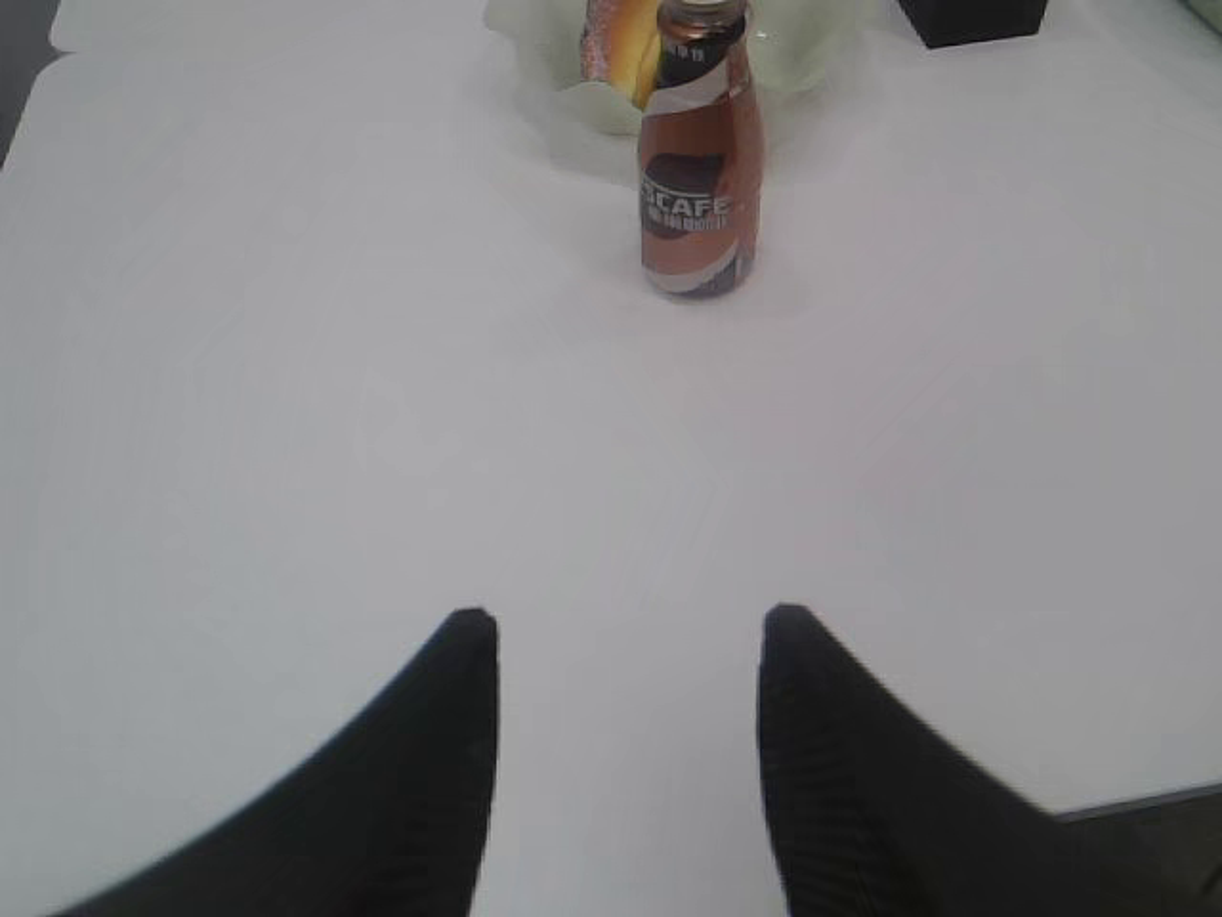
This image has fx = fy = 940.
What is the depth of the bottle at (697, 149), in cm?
41.6
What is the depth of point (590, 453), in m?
0.419
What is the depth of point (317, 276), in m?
0.497
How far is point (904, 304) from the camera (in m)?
0.462
